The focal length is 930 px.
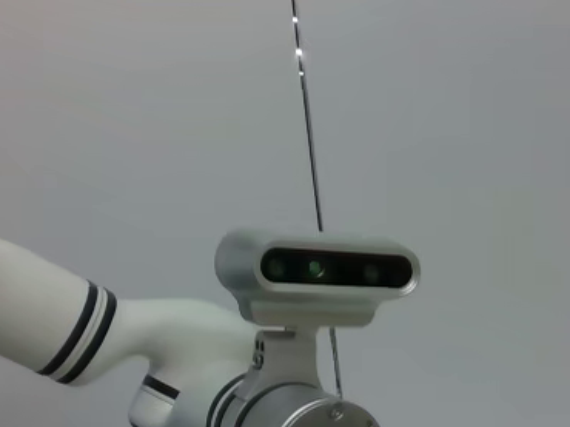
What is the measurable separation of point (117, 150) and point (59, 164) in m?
0.05

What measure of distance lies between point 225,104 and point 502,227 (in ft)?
0.91

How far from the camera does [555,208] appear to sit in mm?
853

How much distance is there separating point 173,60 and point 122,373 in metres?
0.28

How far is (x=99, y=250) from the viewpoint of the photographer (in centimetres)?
83.4

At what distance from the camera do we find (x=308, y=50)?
0.85 m

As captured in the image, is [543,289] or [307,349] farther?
[543,289]

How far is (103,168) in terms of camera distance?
0.84 metres

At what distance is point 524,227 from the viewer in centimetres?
85.1

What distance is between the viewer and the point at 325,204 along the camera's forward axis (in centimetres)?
84.5

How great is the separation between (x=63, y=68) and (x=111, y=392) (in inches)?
11.29

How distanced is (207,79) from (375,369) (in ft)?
0.99

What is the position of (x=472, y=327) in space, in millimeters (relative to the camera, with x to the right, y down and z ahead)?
(172, 105, 847)

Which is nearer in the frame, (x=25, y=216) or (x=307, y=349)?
(x=307, y=349)

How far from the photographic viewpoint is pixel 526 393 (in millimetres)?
846

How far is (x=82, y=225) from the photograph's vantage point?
83.4 centimetres

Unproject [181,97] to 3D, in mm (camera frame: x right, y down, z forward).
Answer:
(-92, -102, 843)

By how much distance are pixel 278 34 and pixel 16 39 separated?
225 millimetres

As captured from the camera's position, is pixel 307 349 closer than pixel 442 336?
Yes

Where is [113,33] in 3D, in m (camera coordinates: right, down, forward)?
(-0.149, -0.157, 0.843)

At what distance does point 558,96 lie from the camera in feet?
2.81
